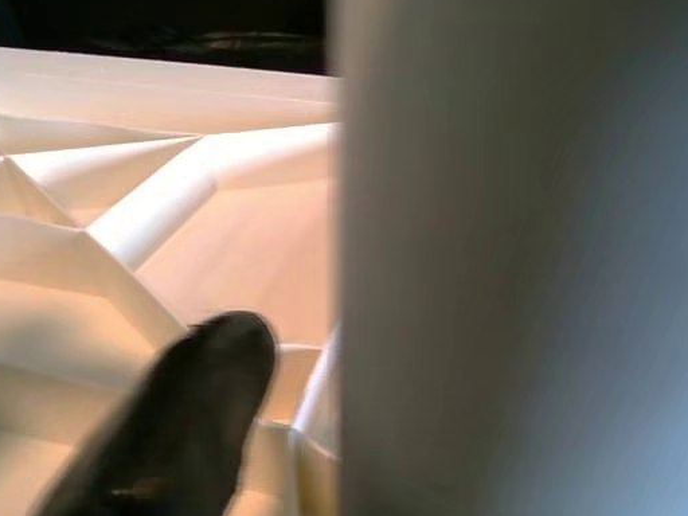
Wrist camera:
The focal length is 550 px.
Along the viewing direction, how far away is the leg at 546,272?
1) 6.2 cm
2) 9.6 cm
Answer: 1) 6.2 cm
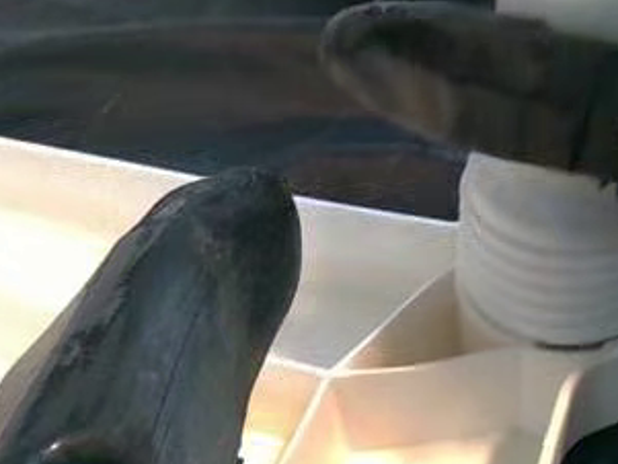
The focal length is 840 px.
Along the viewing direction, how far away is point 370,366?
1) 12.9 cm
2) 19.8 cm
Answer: 2) 19.8 cm
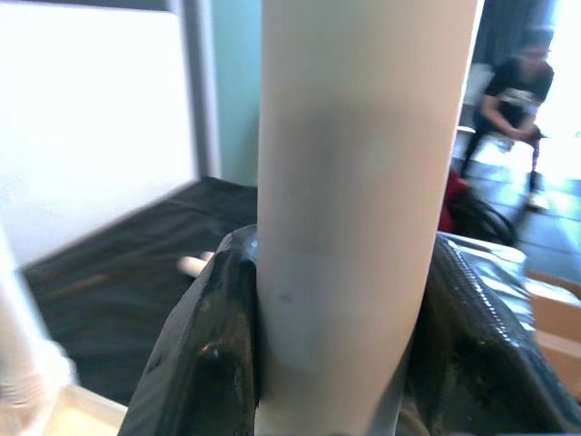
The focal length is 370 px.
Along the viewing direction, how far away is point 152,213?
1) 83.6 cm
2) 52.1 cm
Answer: 1) 83.6 cm
